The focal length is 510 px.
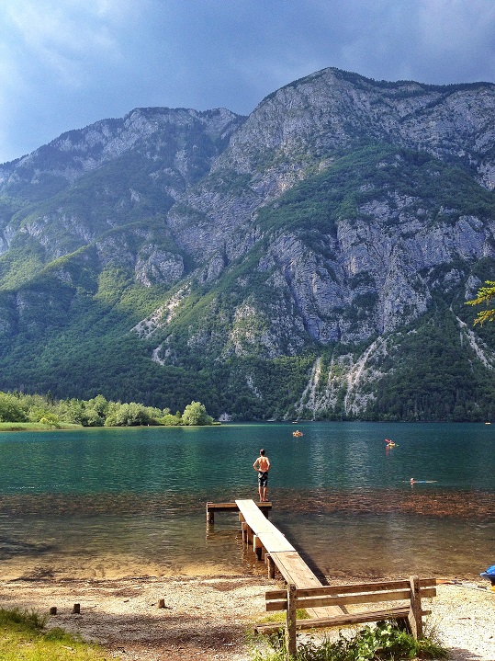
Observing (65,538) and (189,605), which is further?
(65,538)

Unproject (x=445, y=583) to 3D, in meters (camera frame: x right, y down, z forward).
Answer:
(8.18, 10.41, 21.09)

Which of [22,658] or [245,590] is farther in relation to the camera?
[245,590]

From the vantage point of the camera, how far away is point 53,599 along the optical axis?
61.8ft

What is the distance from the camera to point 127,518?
3525 centimetres

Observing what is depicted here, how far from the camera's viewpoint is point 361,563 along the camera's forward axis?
24.8 meters

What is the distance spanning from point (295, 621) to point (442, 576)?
13688mm

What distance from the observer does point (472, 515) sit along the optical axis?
36594 mm

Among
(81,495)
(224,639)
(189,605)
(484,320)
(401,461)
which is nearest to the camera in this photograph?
(224,639)

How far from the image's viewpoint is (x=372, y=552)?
87.9ft

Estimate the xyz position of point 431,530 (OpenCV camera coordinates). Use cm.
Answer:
(1137, 1239, 3167)

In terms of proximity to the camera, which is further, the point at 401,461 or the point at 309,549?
the point at 401,461

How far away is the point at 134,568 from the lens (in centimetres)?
2397

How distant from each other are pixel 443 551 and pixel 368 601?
16.8 m

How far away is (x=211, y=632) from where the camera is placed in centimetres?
1477

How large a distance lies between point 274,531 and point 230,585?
20.0ft

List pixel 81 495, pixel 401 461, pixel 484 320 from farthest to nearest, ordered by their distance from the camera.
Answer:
1. pixel 401 461
2. pixel 81 495
3. pixel 484 320

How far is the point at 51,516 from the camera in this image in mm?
36469

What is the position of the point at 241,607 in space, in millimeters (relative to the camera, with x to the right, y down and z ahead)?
(-222, 9536, 17656)

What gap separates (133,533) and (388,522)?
54.6ft

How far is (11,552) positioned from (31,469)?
3951cm

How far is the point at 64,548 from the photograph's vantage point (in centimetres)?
2783

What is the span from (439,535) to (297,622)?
21.5 m
